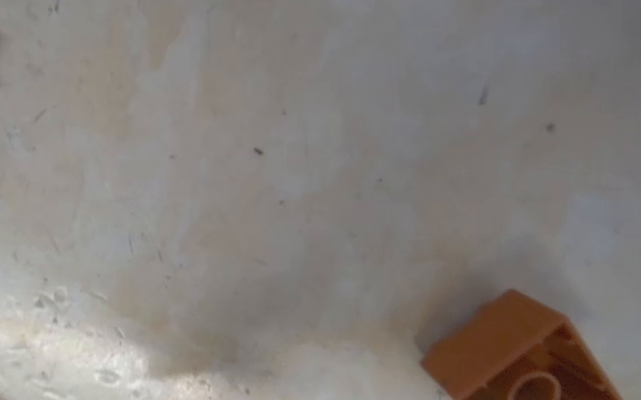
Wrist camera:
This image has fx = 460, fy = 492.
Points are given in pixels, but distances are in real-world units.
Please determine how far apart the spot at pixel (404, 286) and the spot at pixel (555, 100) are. approx 5.6 centimeters
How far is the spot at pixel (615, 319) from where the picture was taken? That's 15.9 centimeters.
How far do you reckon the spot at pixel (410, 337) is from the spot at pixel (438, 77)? The distance is about 6.6 centimeters.
